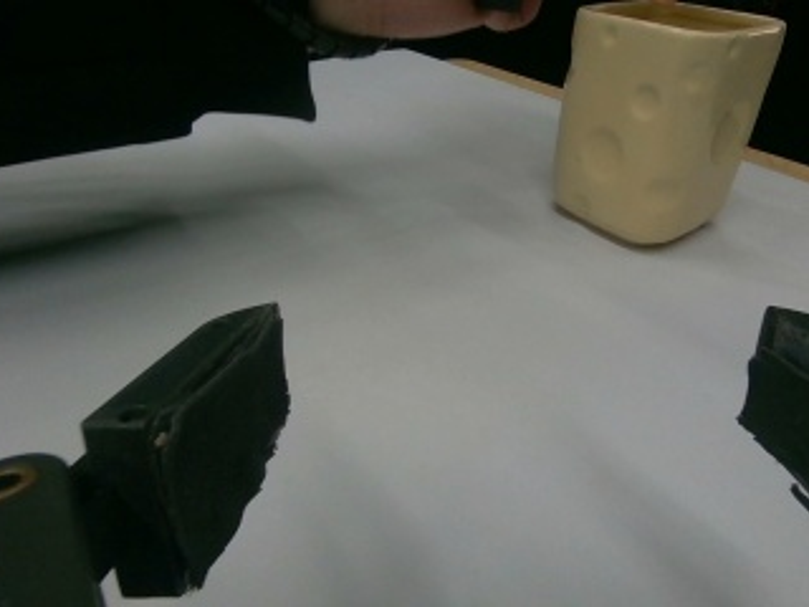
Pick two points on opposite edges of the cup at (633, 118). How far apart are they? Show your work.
True size ≈ 9.7 cm
Opposite edges: (561, 107), (746, 137)
Apparent size = √((746 - 561)² + (137 - 107)²) = 187 px
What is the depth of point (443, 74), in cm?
58.9
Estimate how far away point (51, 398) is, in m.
0.199
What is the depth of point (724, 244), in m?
0.314
